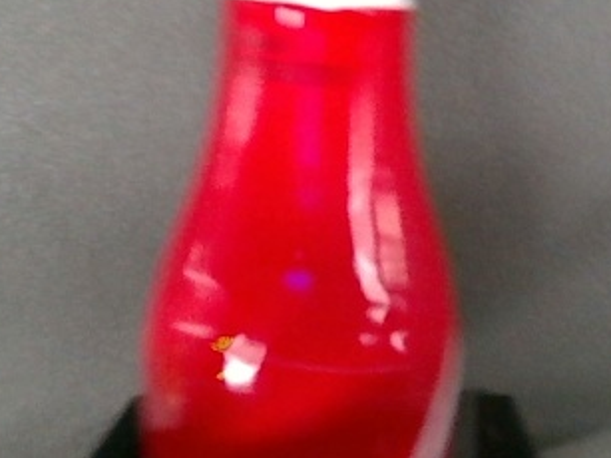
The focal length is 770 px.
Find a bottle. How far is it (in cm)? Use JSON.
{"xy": [301, 353], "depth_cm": 11.5}
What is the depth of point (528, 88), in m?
0.139
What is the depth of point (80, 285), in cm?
15.1
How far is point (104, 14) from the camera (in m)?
0.137
